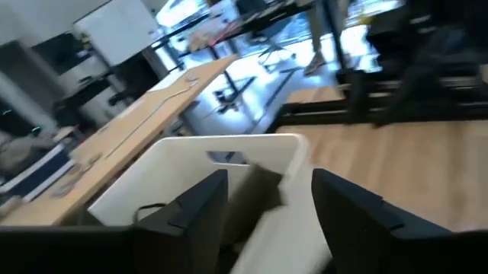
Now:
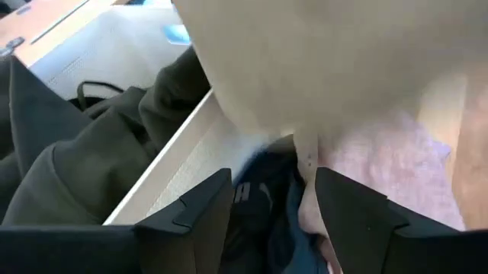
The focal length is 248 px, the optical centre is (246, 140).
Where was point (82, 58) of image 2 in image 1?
[140, 185]
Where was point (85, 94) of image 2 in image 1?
[139, 216]
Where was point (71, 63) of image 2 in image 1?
[131, 191]
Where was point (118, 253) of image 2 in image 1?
on the gripper
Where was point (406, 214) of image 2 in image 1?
on the gripper
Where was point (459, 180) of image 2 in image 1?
out of view
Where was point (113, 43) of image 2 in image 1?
[166, 166]
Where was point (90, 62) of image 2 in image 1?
[146, 187]
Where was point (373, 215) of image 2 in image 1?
on the gripper
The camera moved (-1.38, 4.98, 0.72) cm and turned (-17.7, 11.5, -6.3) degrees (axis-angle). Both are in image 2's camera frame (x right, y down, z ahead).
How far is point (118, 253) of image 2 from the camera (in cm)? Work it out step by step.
Same point in image 1: it moves with the camera, so can't triangulate
Estimated depth ~ 3.6 cm
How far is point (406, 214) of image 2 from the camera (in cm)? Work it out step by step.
Same point in image 1: it moves with the camera, so can't triangulate
Estimated depth ~ 6.4 cm
